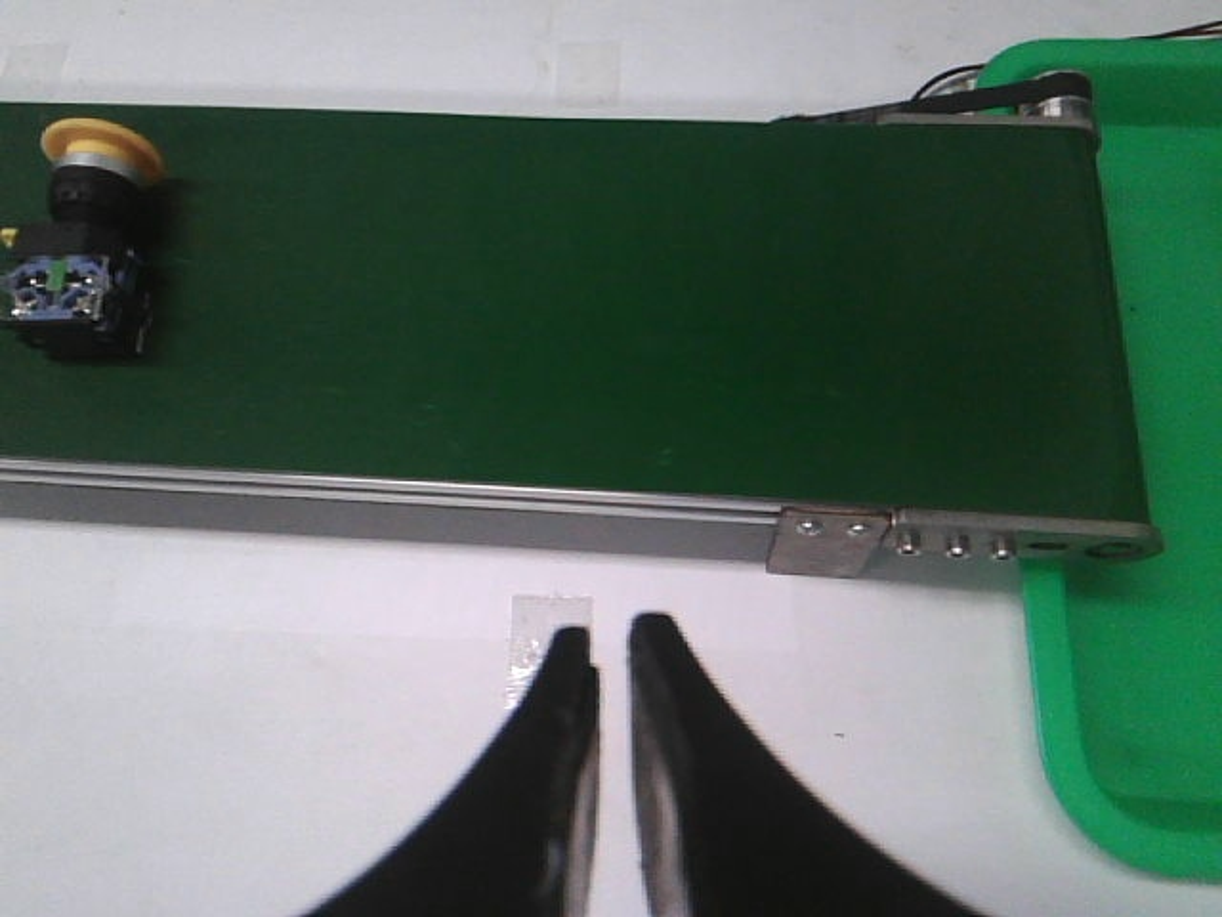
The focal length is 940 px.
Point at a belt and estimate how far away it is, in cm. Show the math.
Location: (575, 289)
Endpoints: (566, 121), (581, 548)
Size in pixels = sqrt((581 - 566)**2 + (548 - 121)**2) = 427 px
True size ~ 16.2 cm
Distance = focal length * true size / size in pixels = 940 * 16.2 / 427 = 35.7 cm
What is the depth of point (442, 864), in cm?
6.6
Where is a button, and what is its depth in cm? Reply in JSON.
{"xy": [79, 270], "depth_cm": 31.1}
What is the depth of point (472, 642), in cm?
35.2
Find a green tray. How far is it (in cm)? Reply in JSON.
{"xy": [1146, 631], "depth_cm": 33.8}
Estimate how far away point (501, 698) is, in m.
0.34
